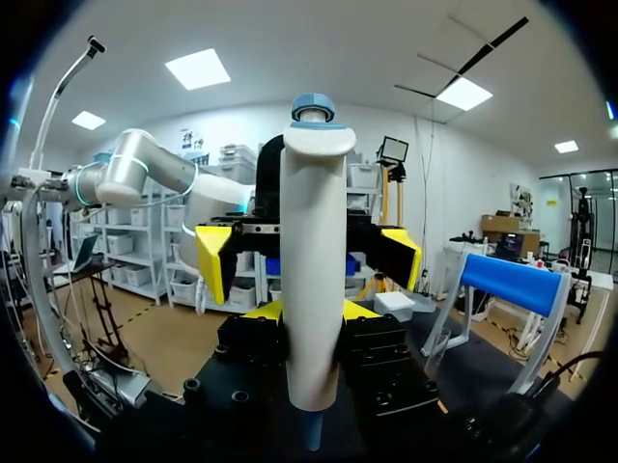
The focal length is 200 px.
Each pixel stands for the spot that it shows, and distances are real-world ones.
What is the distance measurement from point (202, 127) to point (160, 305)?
2405 mm

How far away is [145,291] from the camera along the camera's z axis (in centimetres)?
184.5

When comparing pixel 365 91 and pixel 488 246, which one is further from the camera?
pixel 365 91

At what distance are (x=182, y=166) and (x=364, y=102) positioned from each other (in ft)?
8.47

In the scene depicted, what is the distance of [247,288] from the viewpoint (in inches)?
77.50

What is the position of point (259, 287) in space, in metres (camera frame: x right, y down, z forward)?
(-0.534, 0.618, 1.903)

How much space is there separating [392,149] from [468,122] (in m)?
1.98

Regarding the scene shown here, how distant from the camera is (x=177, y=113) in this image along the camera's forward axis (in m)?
2.21

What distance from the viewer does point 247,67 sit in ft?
5.14

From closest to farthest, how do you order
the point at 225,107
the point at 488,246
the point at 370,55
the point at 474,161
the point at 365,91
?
the point at 370,55 → the point at 488,246 → the point at 365,91 → the point at 225,107 → the point at 474,161

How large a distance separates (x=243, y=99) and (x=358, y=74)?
1.50m

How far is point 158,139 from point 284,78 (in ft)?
6.96

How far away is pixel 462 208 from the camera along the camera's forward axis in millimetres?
2513

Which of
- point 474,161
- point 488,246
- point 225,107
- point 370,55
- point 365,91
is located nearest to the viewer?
point 370,55

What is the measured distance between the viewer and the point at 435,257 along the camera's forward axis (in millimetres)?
2510

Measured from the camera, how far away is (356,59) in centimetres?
146.2

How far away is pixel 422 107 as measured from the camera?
85.29 inches

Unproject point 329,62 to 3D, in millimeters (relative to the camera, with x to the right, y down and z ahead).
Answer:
(165, -1631, 1548)

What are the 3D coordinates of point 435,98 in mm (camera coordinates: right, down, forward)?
(1555, -1620, 1884)

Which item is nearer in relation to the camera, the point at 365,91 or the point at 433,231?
the point at 365,91

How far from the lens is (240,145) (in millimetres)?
1828

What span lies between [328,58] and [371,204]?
1668 mm
